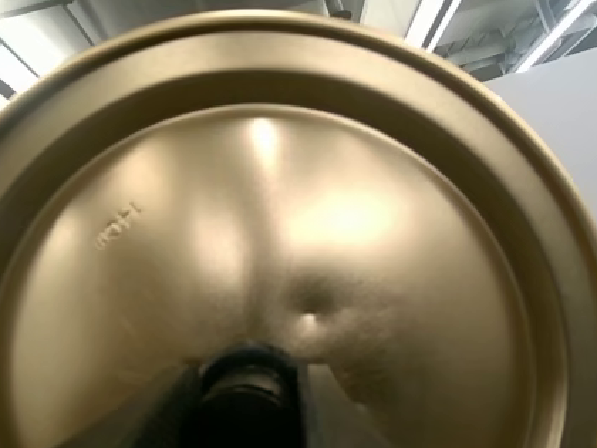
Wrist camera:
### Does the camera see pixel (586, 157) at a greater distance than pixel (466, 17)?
no

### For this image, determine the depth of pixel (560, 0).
~2.06 m

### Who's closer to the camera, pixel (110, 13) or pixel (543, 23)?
pixel (110, 13)

